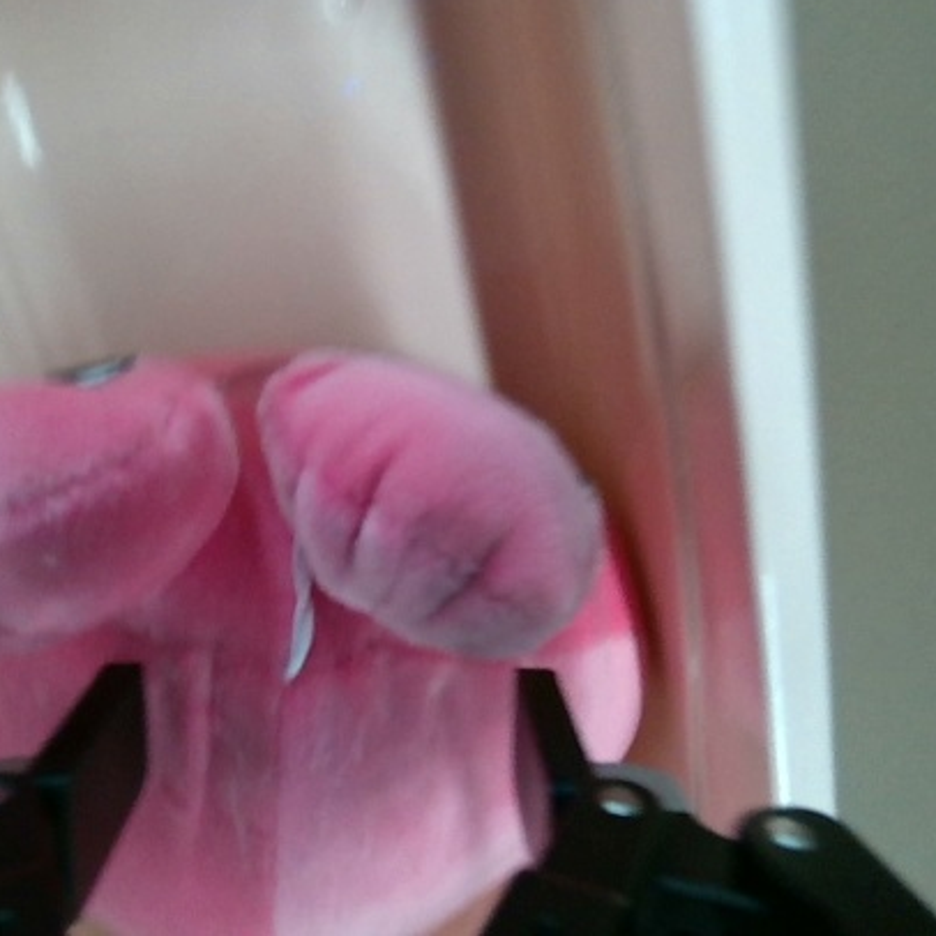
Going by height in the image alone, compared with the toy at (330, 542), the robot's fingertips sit lower.
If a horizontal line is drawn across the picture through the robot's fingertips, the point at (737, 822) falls below it.
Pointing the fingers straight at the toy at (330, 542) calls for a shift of 0.0 centimeters to the left and 3.3 centimeters up.
